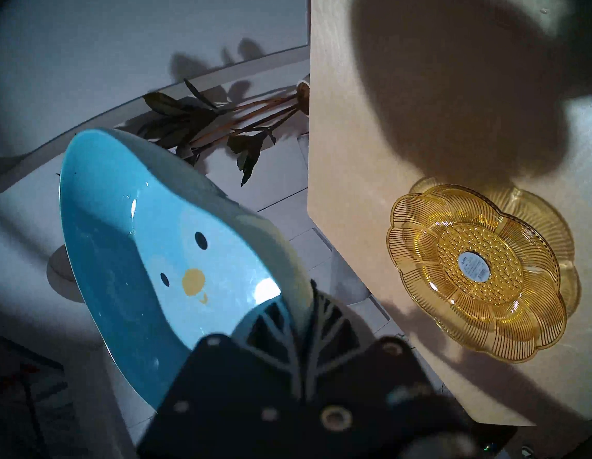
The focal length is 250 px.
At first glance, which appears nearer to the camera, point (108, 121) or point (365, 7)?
point (365, 7)

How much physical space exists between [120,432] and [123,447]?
12.6cm

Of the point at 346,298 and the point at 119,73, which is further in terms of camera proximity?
the point at 346,298

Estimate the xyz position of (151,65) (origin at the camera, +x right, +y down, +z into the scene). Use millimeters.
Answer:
(-715, -805, 1102)

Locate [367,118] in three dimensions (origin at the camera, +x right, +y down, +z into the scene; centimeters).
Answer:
(9.1, -14.0, 30.7)

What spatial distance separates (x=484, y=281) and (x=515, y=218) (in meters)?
0.099

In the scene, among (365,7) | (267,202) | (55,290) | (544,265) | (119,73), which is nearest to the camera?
(544,265)

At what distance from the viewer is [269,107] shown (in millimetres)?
1301

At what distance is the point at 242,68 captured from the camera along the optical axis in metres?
1.288

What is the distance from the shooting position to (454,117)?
8.18 inches

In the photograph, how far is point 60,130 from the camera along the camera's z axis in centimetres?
105.2

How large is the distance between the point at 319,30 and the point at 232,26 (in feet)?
4.027

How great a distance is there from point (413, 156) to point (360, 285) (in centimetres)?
203.2

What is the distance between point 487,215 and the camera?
0.719 feet

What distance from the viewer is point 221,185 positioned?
1920 millimetres

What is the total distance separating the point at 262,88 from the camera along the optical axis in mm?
1320

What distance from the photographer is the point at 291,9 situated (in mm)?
1231
